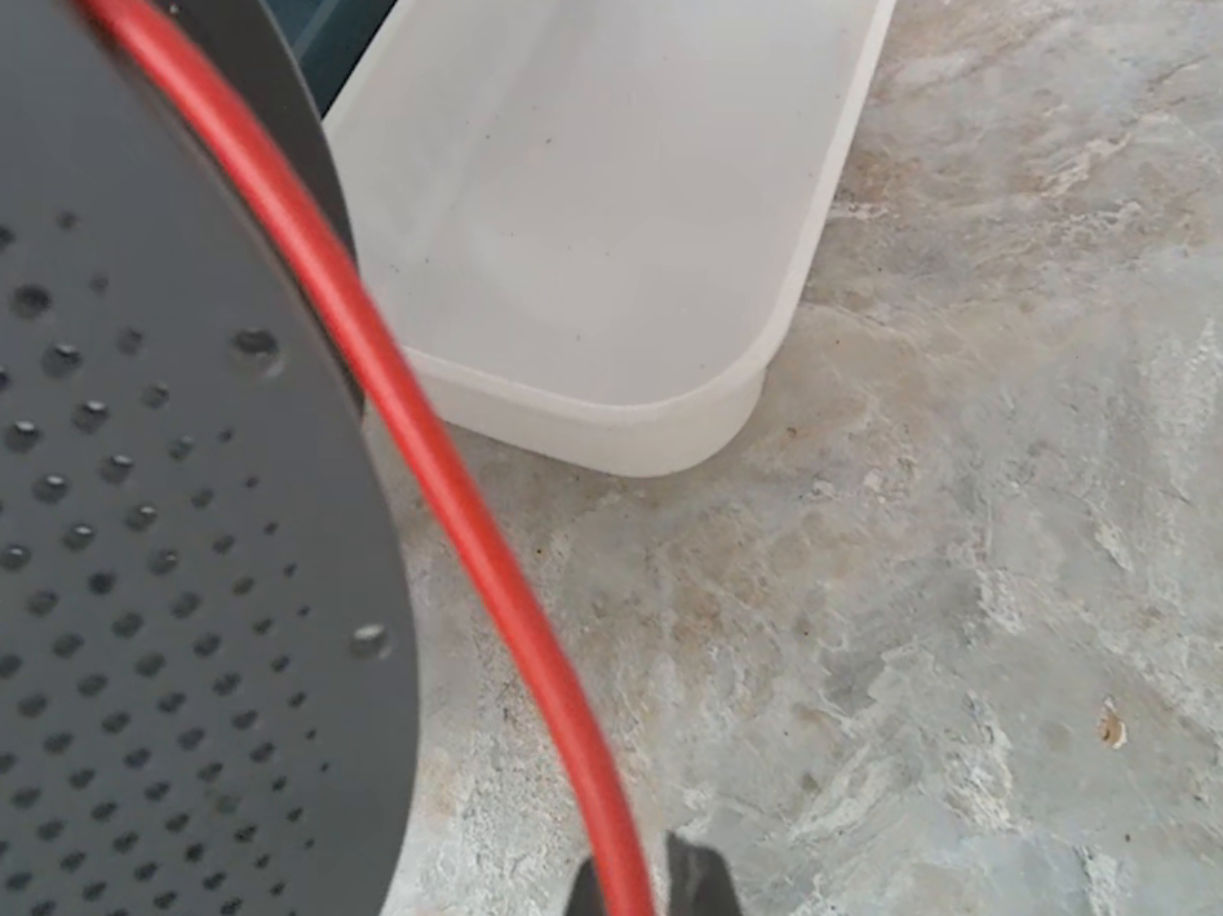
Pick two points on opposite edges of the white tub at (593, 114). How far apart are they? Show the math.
Real size ≈ 17.0 cm
Opposite edges: (375, 40), (831, 192)
Size in pixels = √((831 - 375)² + (192 - 40)²) = 481 px
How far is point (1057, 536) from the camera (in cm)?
32.1
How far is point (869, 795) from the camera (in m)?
0.290
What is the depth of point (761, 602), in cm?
31.7
